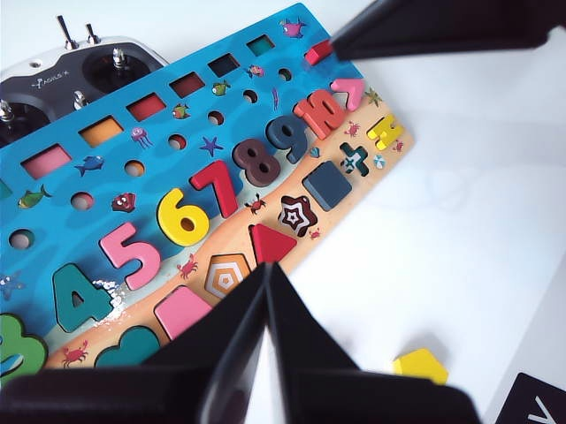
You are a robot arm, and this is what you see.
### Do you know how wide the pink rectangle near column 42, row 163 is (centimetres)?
1.5 cm

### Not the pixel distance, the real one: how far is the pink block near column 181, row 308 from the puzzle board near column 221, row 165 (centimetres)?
11.2 cm

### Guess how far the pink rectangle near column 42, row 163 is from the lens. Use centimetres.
26.9 cm

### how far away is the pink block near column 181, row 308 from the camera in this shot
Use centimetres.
27.1 cm

